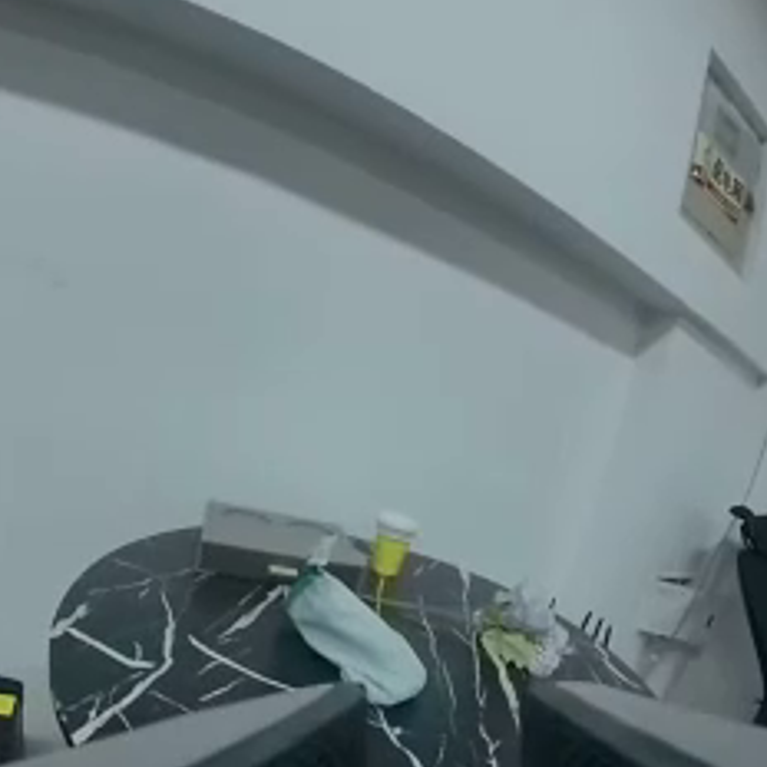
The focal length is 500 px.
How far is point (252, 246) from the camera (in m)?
0.793
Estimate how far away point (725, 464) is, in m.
1.650
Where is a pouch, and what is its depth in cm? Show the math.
Position in the image: (358, 633)
Endpoints: (297, 583), (411, 697)
Apparent size = √((411 - 297)² + (697 - 583)²) = 161 px
Physical size ≈ 17.2 cm
Distance = focal length · physical size / apparent size = 500 · 17.2 / 161 = 53.4 cm
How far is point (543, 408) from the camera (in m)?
1.232
